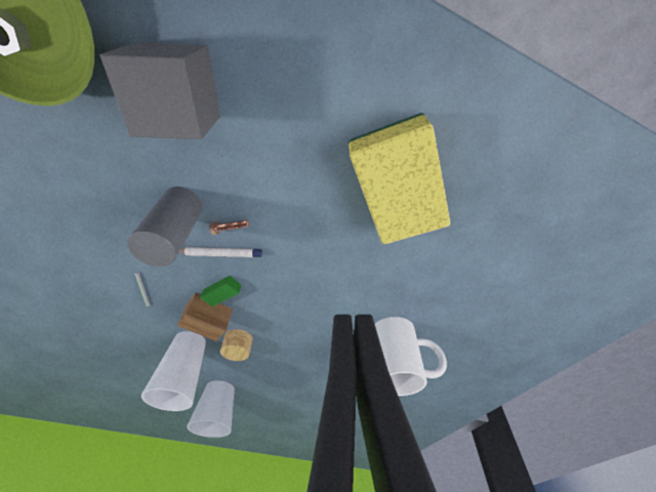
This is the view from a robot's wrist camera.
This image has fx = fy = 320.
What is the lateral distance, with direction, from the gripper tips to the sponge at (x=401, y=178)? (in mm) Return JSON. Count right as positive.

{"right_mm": 60}

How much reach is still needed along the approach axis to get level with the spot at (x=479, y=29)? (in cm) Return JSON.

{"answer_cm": 21.3}

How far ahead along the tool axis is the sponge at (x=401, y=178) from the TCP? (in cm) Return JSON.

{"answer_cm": 19.5}

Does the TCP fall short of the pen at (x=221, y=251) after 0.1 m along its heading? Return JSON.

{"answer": true}

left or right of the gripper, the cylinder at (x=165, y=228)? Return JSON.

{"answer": "left"}

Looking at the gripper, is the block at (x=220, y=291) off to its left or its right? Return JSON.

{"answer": "left"}

